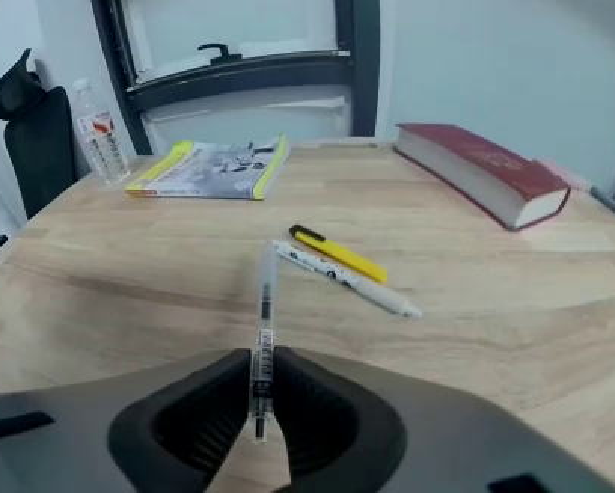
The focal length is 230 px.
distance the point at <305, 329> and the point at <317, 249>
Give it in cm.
8.7cm
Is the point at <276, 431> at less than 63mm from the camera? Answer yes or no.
no
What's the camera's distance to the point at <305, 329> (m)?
0.163m
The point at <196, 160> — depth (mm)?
389mm
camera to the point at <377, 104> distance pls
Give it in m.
0.664m
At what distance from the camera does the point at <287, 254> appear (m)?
0.216m
